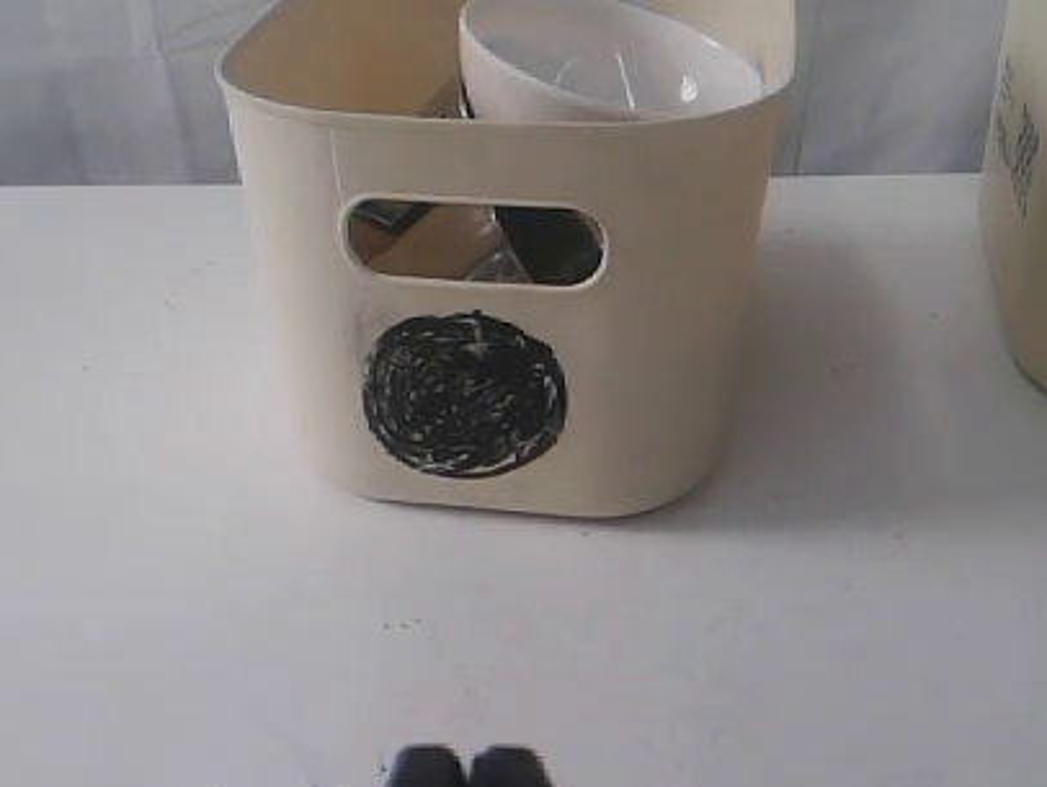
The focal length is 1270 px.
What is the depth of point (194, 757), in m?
0.350
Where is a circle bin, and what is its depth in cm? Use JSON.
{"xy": [584, 390], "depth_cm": 39.8}
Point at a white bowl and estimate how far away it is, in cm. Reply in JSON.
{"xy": [547, 55], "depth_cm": 47.9}
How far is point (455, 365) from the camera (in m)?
0.399
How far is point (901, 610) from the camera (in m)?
0.397
